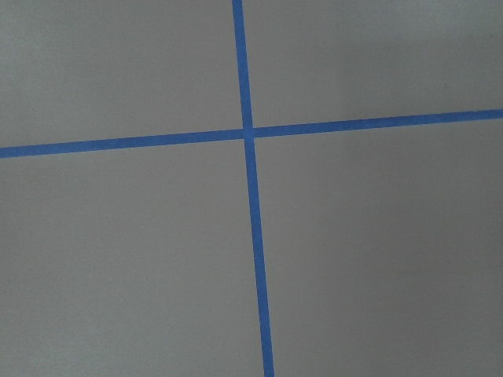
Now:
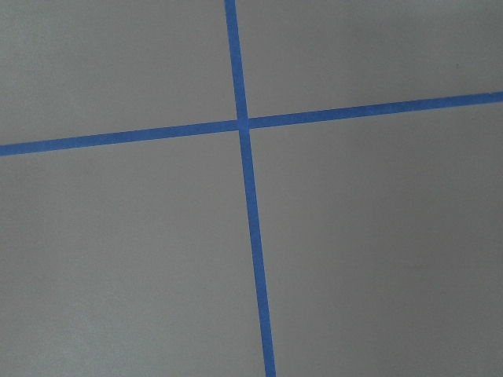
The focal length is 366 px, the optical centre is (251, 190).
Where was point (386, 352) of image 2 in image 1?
[380, 354]
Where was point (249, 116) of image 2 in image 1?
[254, 126]
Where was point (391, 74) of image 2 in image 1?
[386, 91]
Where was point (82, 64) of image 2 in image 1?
[96, 72]
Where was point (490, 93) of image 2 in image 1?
[476, 112]
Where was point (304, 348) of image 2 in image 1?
[302, 350]
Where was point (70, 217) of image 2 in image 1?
[77, 218]
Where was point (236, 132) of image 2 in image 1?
[242, 140]
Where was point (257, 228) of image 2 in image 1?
[259, 232]
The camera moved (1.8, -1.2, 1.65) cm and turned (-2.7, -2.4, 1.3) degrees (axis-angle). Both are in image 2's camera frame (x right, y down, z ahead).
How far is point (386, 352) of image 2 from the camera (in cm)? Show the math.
Match in image 1: (380, 354)
Lens distortion: small
Corrected for the turn = (380, 354) rotated by (2.7, 2.4, -1.3) degrees = (398, 333)
Parallax in y = 333 - 352 = -19 px
Pixels from centre = 333 - 190 = 143 px
Depth = (focal length × move down - pixels from centre × move ahead) / parallax = (366 × (-1.2) - 143 × 1.65) / (-19) = (-439.2 - 235.95) / (-19) = -675.15 / (-19) = 35.5 cm
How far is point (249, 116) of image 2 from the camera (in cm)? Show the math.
Match in image 1: (254, 126)
Lens distortion: small
Corrected for the turn = (254, 126) rotated by (2.7, 2.4, -1.3) degrees = (268, 108)
Parallax in x = 268 - 249 = 19 px
Pixels from centre = 268 - 251 = 17 px
Depth = (focal length × move right - pixels from centre × move ahead) / parallax = (366 × 1.8 - 17 × 1.65) / 19 = (658.8 - 28.05) / 19 = 630.75 / 19 = 33.2 cm
